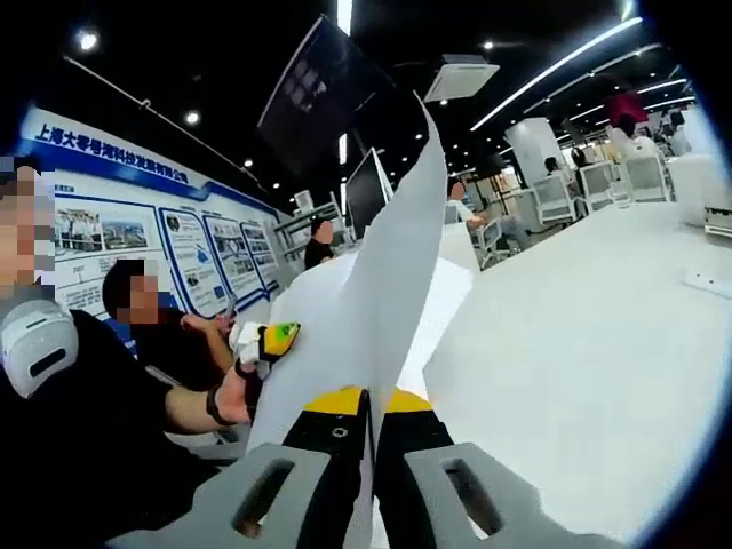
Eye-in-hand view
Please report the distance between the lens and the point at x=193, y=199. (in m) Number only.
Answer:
2.04
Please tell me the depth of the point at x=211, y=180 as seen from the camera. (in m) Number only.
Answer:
2.54
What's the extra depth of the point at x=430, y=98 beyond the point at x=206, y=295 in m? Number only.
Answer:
0.73
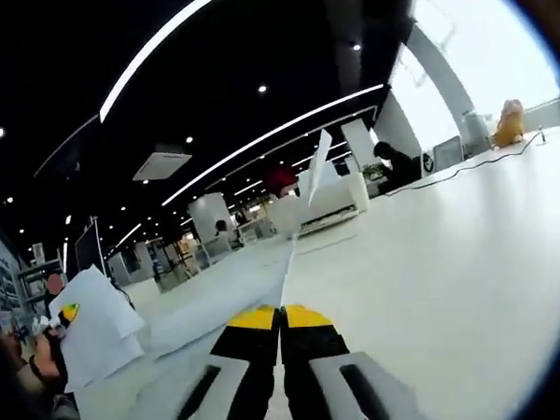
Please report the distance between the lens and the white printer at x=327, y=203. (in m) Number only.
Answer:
0.77
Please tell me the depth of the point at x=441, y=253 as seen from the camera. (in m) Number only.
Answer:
0.18
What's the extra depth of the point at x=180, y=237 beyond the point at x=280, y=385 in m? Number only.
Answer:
4.63
